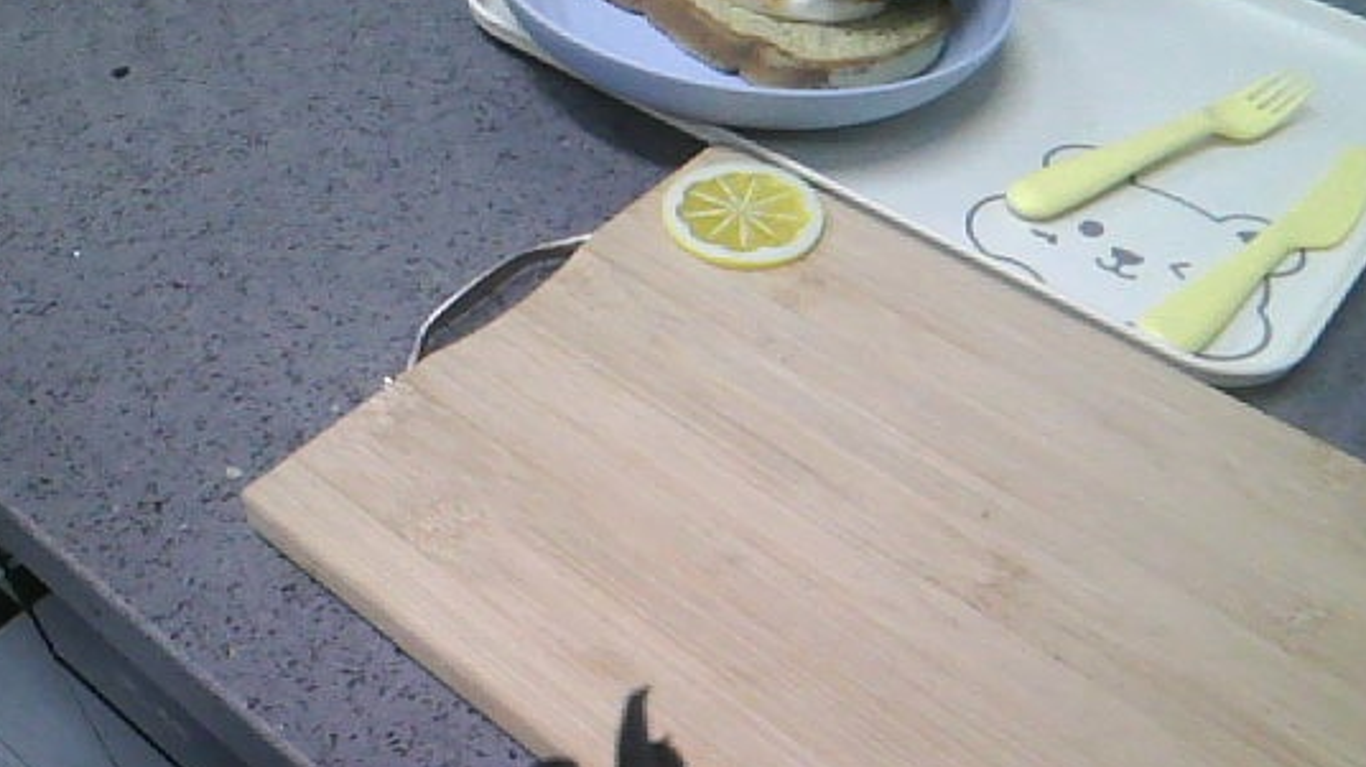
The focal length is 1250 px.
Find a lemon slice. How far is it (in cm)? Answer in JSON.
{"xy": [740, 212], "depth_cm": 45.3}
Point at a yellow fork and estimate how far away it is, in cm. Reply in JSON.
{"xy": [1155, 143], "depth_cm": 50.0}
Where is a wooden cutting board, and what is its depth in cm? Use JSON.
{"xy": [903, 615], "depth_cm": 35.0}
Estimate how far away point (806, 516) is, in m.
0.371
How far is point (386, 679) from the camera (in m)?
0.349
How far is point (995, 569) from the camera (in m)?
0.361
